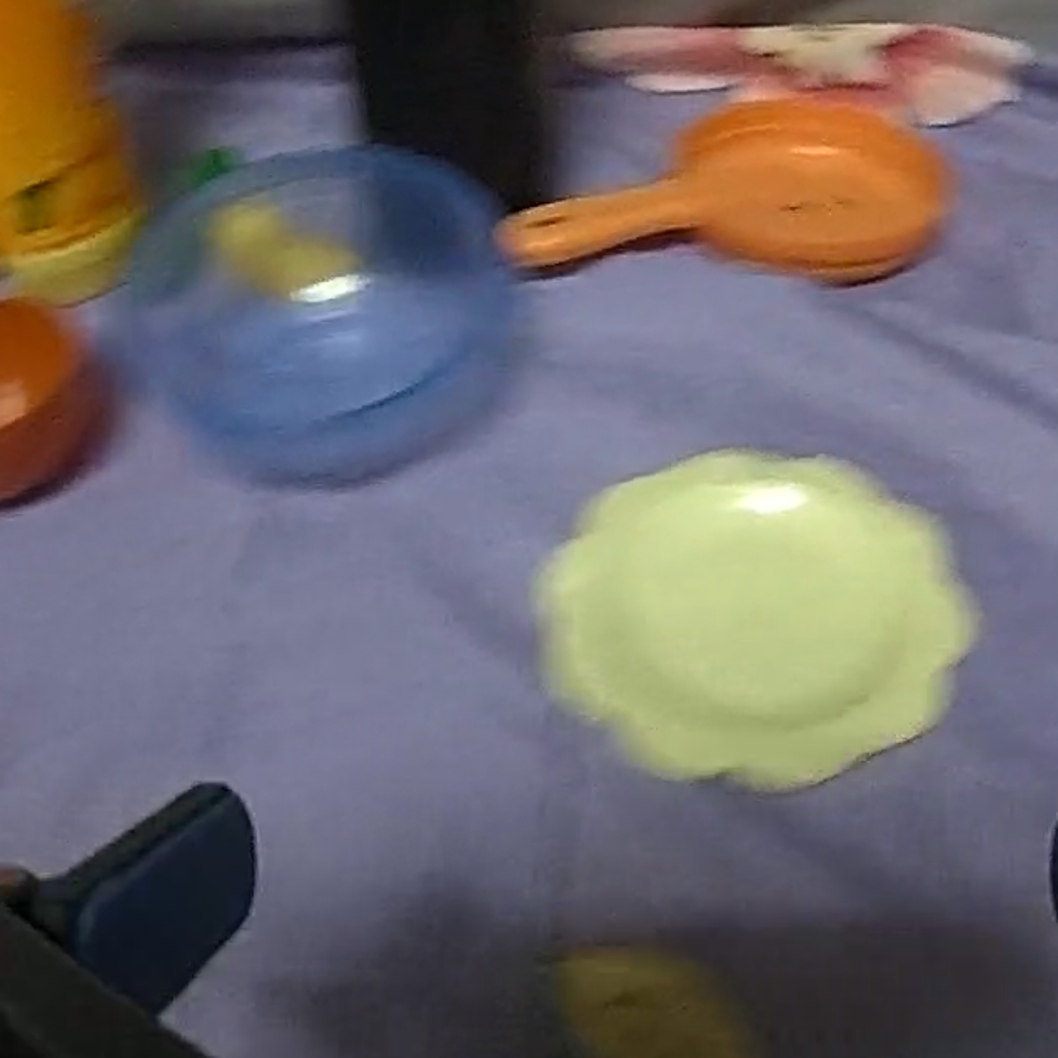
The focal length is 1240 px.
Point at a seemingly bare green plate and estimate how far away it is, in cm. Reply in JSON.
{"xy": [756, 616], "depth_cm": 29.0}
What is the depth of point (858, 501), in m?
0.310
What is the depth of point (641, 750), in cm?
26.4
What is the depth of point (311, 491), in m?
0.321
